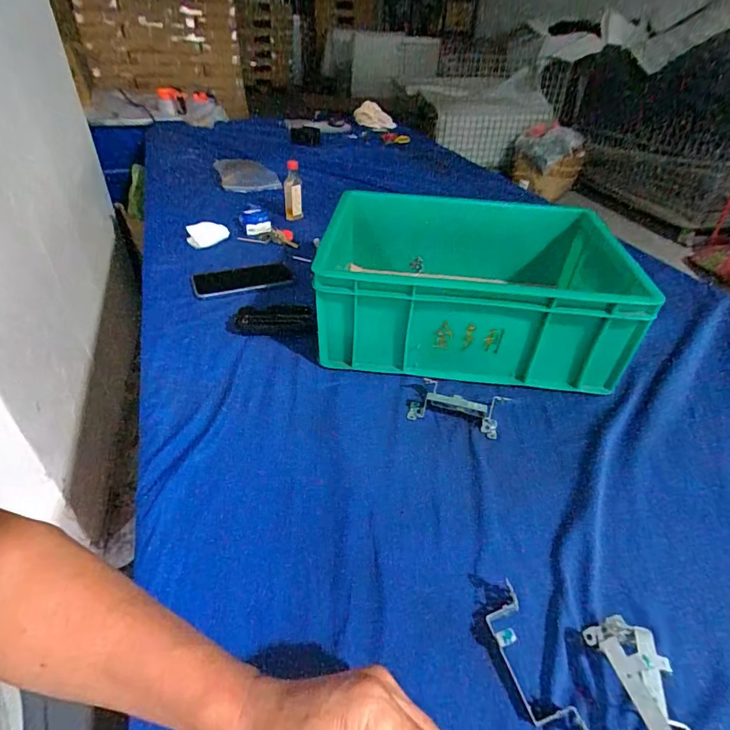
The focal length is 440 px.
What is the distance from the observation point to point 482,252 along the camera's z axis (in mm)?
811

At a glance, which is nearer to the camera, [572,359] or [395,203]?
[572,359]

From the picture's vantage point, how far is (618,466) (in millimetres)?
484

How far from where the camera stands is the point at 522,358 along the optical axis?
1.853 ft

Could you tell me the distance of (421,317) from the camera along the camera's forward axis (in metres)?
0.54

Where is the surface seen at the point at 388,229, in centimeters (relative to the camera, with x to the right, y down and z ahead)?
(4.1, -23.7, 78.0)

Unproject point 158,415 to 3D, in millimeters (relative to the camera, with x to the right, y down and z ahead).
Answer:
(-235, 57, 505)

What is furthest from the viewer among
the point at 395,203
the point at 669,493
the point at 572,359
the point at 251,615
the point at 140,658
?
the point at 395,203

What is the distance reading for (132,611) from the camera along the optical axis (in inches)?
11.42

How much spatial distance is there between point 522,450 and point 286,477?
0.862ft

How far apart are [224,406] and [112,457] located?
942mm

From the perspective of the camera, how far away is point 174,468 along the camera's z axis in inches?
17.78

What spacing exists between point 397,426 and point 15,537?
35.6 centimetres

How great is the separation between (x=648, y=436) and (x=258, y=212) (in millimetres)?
793

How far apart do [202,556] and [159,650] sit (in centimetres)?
11.6

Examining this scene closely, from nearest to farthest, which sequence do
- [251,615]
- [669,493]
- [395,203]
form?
[251,615] → [669,493] → [395,203]

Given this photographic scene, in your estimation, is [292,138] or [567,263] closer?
[567,263]

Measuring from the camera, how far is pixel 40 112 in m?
1.04

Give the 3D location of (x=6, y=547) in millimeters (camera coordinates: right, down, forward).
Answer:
(-231, 118, 286)

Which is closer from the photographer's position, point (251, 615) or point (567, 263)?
point (251, 615)

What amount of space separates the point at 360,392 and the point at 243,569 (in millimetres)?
245

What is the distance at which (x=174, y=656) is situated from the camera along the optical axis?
0.902ft

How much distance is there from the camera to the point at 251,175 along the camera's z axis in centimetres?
106.7
